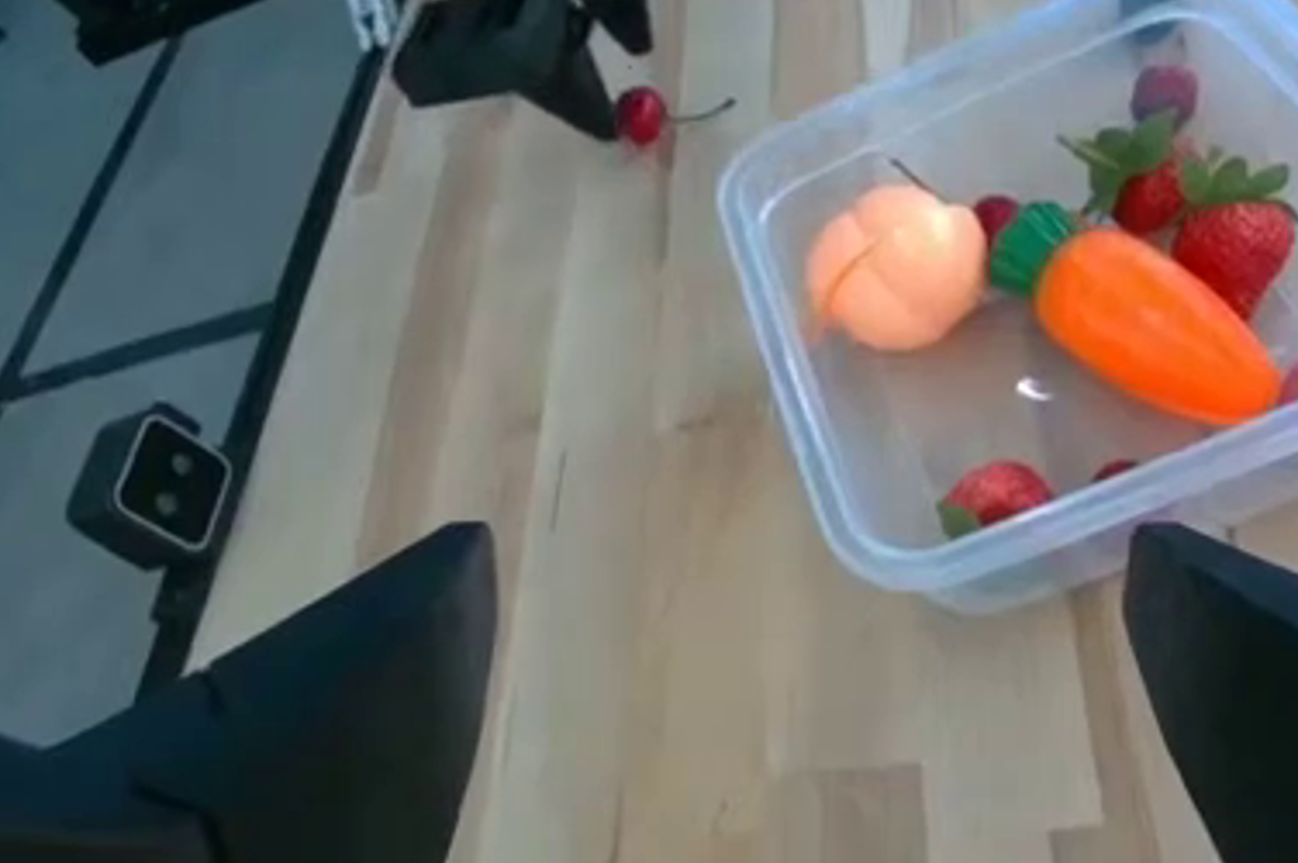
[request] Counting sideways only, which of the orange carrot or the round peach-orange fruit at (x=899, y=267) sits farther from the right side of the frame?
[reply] the round peach-orange fruit
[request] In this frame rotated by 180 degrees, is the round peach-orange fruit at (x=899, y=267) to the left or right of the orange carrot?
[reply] right
